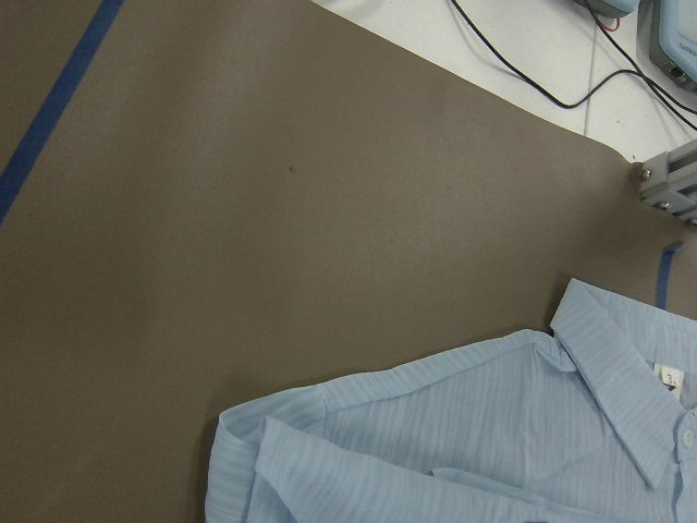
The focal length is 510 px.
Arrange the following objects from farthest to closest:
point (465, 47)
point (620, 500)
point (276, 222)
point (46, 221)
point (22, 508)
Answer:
point (465, 47), point (620, 500), point (276, 222), point (46, 221), point (22, 508)

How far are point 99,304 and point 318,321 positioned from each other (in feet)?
0.347

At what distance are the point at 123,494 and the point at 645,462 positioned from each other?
0.987ft

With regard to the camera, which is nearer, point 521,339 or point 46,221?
point 46,221

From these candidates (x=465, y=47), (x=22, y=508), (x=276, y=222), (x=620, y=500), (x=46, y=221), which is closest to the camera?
(x=22, y=508)

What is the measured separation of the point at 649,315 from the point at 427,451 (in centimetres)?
19.5

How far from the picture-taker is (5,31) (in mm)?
251

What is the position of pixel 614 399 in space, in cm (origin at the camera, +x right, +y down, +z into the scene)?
(16.8, 8.5, 31.9)

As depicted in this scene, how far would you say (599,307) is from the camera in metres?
0.330

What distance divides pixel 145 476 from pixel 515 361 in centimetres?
20.9

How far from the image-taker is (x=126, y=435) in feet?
0.735

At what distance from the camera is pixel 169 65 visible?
0.277m

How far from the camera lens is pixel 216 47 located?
290 mm

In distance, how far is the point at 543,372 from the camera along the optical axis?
1.012ft

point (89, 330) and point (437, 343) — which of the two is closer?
point (89, 330)

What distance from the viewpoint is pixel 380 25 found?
481 millimetres

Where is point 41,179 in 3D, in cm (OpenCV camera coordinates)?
(-14.5, -4.0, 23.9)

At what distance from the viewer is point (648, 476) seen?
0.314m

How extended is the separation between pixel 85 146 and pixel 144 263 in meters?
0.066

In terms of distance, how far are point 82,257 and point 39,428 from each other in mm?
77

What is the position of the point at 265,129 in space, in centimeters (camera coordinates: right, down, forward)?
(-4.8, -7.7, 28.7)

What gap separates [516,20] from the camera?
54.5 centimetres

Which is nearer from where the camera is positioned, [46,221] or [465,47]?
[46,221]
